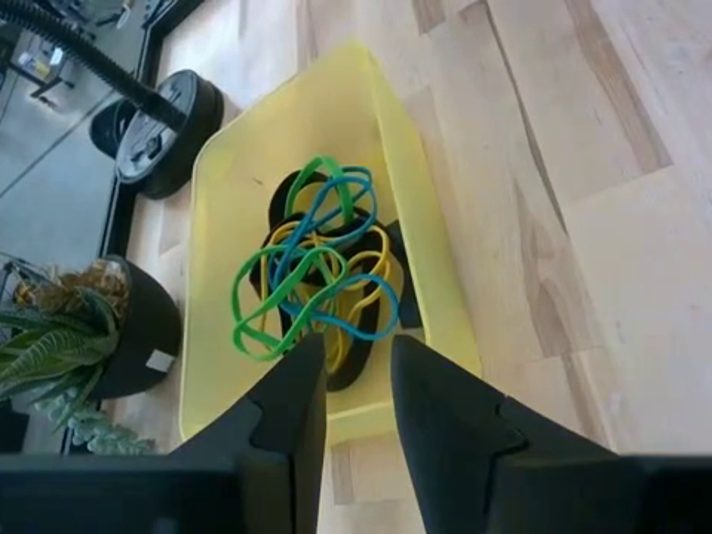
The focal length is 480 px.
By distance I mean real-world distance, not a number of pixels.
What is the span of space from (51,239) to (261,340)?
10.322 ft

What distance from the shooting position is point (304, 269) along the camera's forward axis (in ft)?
0.805

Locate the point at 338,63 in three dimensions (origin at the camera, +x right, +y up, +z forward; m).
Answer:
(-0.009, 0.107, 0.252)

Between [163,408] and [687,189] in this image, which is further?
[163,408]

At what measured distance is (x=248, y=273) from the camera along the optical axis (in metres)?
0.266

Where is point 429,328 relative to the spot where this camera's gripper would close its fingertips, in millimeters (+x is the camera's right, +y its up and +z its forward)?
(23, 0, 50)

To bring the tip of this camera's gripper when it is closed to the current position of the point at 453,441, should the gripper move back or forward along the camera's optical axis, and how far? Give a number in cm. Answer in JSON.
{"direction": "back", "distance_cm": 4.0}

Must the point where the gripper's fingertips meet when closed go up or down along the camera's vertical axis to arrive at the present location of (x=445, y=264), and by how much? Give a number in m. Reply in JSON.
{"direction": "up", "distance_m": 0.021}

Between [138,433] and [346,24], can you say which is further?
[346,24]

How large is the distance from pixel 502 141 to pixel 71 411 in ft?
0.928

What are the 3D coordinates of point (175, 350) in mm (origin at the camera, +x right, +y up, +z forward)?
(-127, -59, 328)

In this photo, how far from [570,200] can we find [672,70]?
67mm

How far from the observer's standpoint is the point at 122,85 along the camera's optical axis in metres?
0.426

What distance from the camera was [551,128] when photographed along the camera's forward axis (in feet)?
0.772

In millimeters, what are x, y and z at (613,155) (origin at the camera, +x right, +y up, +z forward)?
(109, 48, 214)

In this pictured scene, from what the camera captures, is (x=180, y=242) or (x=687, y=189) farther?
(x=180, y=242)

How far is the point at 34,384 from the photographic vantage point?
0.253 metres

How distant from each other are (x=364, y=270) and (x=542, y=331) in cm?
8.6

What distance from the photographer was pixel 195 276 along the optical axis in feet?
0.826

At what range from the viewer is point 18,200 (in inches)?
133.96

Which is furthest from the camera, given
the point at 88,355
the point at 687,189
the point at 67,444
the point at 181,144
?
the point at 181,144

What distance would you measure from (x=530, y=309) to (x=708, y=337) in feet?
0.196

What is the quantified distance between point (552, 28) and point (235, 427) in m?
0.268

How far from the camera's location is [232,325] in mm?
252

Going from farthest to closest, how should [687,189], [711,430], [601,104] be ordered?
1. [601,104]
2. [687,189]
3. [711,430]

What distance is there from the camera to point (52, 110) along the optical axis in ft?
12.203

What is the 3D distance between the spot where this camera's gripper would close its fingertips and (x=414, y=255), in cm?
7.3
